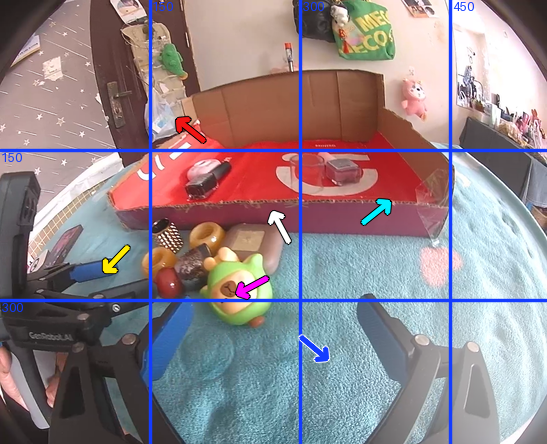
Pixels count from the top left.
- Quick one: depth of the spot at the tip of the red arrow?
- roughly 106.4 centimetres
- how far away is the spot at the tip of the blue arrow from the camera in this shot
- roughly 10.3 centimetres
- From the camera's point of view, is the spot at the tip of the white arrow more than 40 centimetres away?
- no
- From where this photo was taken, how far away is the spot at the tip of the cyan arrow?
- roughly 13.0 centimetres
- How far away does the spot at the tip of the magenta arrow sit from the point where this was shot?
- roughly 11.4 centimetres
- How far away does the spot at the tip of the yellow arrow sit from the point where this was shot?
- roughly 17.1 centimetres
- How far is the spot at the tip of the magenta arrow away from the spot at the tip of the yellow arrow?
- roughly 17.4 centimetres
